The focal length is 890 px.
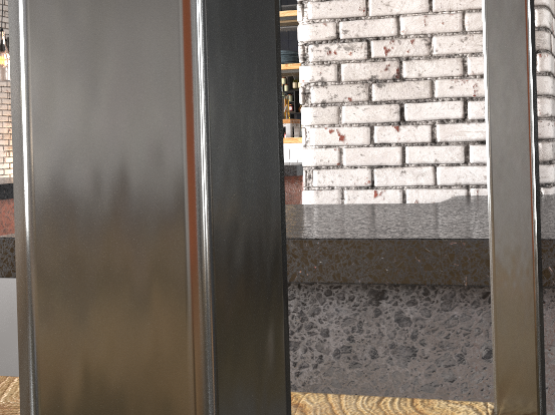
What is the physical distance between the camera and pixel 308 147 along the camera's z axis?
294cm

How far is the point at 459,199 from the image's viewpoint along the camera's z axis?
2.57 m

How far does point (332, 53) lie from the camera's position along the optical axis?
9.43 ft

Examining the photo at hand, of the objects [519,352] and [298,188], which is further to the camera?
[298,188]

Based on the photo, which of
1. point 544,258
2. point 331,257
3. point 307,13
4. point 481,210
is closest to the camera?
point 544,258

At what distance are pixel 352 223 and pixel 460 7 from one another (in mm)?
1058

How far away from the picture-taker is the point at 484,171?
2.72 meters

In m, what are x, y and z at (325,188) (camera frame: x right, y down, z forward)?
(0.16, -0.06, 2.93)

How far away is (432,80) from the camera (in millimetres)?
2769

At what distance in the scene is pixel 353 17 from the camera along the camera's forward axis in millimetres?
2845

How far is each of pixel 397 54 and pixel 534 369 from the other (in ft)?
7.19

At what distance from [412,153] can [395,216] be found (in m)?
0.72

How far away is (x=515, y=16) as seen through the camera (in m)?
0.68

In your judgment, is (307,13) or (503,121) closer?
(503,121)

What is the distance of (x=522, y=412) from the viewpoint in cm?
71

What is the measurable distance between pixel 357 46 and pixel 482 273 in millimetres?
1406

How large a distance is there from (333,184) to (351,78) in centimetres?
35

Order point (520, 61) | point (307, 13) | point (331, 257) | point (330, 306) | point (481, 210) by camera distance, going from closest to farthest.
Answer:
point (520, 61)
point (331, 257)
point (330, 306)
point (481, 210)
point (307, 13)

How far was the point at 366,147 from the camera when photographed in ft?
9.38

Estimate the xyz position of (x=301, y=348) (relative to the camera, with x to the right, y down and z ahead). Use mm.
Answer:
(51, 286, 1845)

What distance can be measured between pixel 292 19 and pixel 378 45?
287 inches

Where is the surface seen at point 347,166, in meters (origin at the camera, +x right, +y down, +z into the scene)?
(0.23, -0.13, 2.89)

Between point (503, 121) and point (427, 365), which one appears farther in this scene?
point (427, 365)
